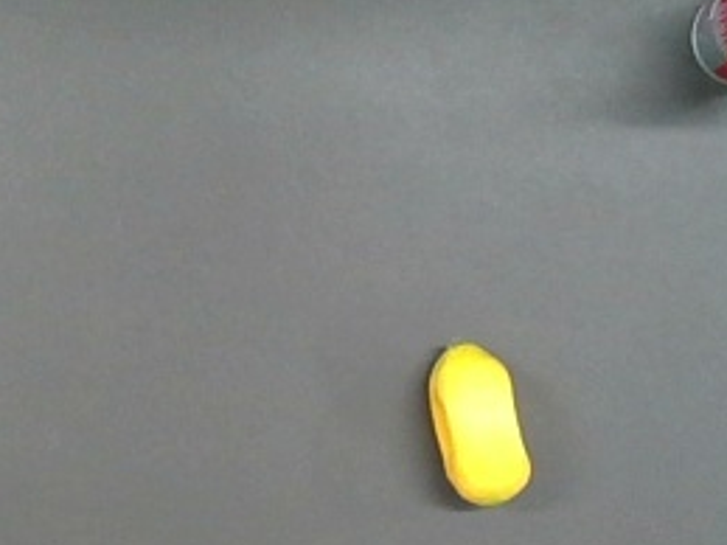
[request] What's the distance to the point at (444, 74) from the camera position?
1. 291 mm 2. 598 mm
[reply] 2
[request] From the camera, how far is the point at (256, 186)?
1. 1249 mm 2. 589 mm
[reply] 2
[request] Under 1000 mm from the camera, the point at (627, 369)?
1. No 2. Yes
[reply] 2
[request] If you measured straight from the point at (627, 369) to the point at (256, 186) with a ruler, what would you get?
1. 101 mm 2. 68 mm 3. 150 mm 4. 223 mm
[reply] 4
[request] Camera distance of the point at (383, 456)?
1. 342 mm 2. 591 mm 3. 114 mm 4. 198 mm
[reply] 2
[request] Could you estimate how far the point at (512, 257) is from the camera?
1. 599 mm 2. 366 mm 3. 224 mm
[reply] 1
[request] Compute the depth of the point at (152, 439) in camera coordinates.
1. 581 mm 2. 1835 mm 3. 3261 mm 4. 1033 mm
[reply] 1
